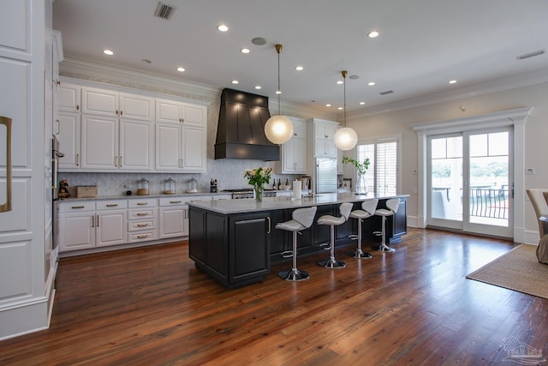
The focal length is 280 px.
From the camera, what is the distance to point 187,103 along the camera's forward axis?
219 inches

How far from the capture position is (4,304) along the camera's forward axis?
7.04 ft

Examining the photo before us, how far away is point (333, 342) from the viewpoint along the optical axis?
212 cm

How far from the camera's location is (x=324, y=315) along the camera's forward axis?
2539 mm

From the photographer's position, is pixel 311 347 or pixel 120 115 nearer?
pixel 311 347

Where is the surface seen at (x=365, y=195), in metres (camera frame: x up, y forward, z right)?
(-0.23, 5.05, 1.65)

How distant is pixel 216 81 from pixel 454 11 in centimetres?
407

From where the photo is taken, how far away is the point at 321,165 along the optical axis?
7.54 metres

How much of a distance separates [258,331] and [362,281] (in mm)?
1624

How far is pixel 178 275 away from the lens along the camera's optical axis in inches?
141

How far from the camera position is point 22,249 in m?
2.22

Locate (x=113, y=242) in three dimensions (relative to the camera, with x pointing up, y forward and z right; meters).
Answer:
(-0.99, 4.67, -2.68)

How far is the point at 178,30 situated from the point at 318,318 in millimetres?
3799

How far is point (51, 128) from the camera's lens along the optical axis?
9.72 ft

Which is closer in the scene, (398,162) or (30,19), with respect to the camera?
(30,19)

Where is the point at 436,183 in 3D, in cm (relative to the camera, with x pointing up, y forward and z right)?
(-2, 662, 384)

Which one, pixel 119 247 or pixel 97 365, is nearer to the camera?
pixel 97 365

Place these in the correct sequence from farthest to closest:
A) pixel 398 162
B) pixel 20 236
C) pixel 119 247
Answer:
pixel 398 162
pixel 119 247
pixel 20 236

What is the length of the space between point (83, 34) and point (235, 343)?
4314 millimetres

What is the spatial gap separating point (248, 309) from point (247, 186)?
167 inches

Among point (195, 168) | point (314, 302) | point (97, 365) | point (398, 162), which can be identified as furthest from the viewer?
point (398, 162)

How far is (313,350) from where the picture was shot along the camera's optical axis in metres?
2.02

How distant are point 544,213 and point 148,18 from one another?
625 cm
